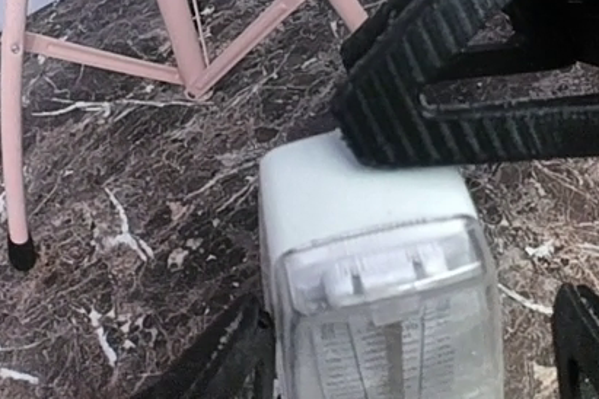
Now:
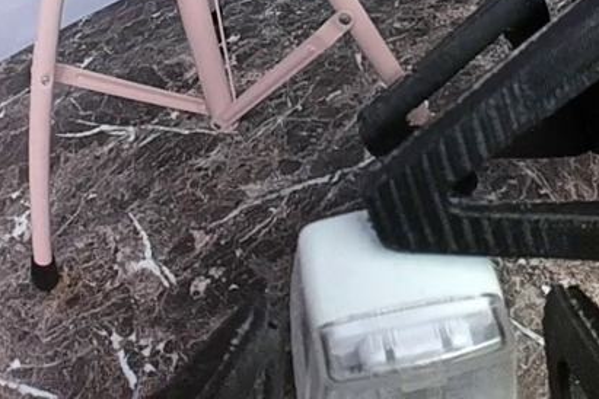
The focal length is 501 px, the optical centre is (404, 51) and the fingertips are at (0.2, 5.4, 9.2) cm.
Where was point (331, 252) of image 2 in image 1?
[296, 175]
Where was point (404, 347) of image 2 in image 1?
[373, 275]
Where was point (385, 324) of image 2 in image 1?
[352, 249]
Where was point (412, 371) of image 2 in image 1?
[383, 301]
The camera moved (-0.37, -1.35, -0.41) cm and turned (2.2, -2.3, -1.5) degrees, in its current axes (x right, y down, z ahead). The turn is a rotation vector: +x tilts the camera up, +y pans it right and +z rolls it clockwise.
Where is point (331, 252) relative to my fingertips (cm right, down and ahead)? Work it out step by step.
Match in image 1: (296, 175)
Lens distortion: too large to triangulate
Estimated depth ≈ 9.3 cm
Right of the camera ≈ -1.5 cm
Down from the camera ≈ 4.0 cm
From the fingertips = (right, down, depth) - fingertips = (-1.5, 4.0, 9.3) - (0.2, 5.4, 9.2) = (-1.7, -1.4, 0.1) cm
Would closing now pinch that exact spot? maybe
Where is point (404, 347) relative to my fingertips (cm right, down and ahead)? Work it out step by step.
Match in image 1: (373, 275)
Lens distortion: too large to triangulate
Estimated depth ≈ 8.1 cm
Right of the camera ≈ 0.0 cm
Down from the camera ≈ 5.4 cm
From the fingertips = (right, down, depth) - fingertips = (0.0, 5.4, 8.1) - (0.2, 5.4, 9.2) = (-0.2, 0.0, -1.1) cm
Would closing now pinch that exact spot? yes
